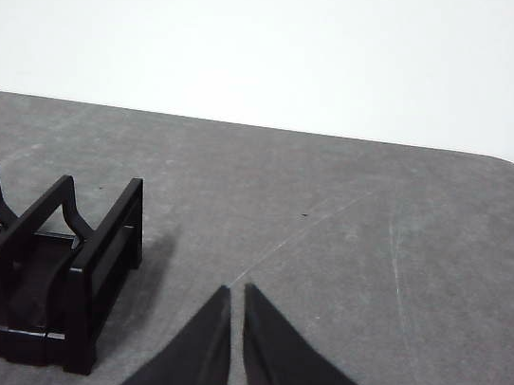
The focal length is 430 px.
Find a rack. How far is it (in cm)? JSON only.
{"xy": [68, 284], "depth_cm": 22.8}
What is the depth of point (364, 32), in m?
0.66
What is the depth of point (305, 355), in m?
0.08
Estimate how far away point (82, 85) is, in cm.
72.2
